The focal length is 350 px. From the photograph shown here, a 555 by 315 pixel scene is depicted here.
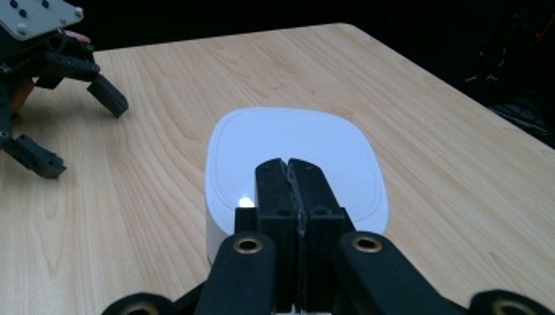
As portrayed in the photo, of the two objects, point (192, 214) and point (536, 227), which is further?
point (536, 227)

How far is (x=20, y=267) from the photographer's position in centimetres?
21.6

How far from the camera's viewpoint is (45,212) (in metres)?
0.25

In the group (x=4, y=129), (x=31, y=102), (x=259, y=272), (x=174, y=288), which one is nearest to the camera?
(x=259, y=272)

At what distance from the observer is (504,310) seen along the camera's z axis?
0.06 metres

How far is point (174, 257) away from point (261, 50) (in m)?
0.34

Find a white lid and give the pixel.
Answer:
[293,143]

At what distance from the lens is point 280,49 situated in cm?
50.4

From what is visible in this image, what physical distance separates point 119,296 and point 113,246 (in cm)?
3.9

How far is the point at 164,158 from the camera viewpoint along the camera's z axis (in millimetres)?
309

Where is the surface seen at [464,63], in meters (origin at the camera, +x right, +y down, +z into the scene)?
(0.814, -0.413, 1.588)

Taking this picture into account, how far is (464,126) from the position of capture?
40.5cm

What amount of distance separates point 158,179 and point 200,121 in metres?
0.09

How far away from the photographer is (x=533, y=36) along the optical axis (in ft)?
5.30

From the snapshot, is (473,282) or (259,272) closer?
(259,272)

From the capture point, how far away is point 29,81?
0.946ft

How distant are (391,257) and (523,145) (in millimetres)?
404

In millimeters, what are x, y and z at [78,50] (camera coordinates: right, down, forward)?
(-181, -97, 306)
